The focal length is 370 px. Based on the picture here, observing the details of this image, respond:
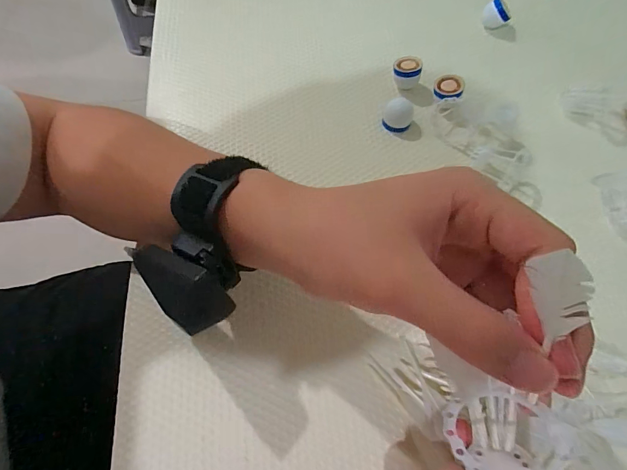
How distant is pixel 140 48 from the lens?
1.453m

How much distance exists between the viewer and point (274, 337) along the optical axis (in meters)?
0.264

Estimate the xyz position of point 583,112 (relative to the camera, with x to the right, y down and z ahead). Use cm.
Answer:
(25.3, -11.4, 34.4)

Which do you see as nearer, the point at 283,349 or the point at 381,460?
the point at 381,460

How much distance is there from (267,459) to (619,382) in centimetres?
23.6

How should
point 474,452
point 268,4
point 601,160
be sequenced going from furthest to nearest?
point 268,4 → point 601,160 → point 474,452

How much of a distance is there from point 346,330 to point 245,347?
0.073 m

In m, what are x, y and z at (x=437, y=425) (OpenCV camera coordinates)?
(0.076, 0.118, 0.227)

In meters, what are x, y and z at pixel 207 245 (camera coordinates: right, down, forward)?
(-0.061, 0.006, 0.209)

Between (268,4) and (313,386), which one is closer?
(313,386)

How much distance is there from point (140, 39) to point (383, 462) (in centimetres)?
166.3

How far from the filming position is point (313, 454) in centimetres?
23.0

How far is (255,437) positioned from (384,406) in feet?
0.283

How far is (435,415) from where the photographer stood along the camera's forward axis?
23.0 cm

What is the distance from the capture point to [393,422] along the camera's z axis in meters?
0.236

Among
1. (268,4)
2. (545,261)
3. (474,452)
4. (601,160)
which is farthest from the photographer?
(268,4)

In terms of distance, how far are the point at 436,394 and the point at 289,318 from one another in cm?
11.0

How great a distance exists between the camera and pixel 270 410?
24.2cm

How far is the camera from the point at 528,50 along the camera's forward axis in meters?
0.386

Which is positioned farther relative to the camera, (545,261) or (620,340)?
(620,340)

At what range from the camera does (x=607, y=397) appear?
0.783 feet

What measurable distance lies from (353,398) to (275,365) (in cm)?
5.7

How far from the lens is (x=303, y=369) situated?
0.254m
